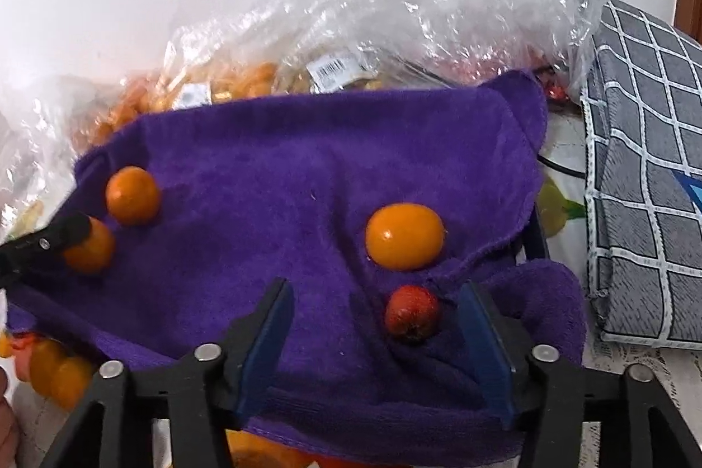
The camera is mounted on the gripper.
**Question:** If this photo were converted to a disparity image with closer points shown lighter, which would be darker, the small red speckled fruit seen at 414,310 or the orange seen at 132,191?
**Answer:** the orange

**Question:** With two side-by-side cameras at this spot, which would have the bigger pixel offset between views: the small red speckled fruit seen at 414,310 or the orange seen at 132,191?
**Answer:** the small red speckled fruit

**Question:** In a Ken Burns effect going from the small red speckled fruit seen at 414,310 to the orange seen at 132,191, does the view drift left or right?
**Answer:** left

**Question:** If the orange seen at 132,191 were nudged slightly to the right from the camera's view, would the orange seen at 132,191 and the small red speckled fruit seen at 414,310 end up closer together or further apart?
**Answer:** closer together

